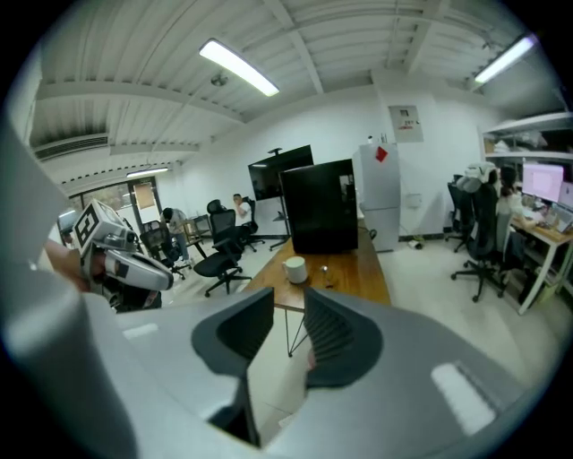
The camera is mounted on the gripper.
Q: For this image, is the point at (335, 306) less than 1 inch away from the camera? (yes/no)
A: No
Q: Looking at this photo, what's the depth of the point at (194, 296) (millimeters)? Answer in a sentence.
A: The point at (194, 296) appears at a camera distance of 1538 millimeters.
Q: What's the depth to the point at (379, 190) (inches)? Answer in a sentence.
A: From the lens, the point at (379, 190) is about 58.9 inches away.
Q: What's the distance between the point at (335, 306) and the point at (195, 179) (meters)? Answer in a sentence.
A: As the crow flies, the point at (335, 306) to the point at (195, 179) is 4.626 meters.
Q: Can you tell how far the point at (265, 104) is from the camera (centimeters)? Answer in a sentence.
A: The distance from the camera to the point at (265, 104) is 210.8 centimeters.
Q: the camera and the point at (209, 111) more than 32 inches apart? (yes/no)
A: Yes
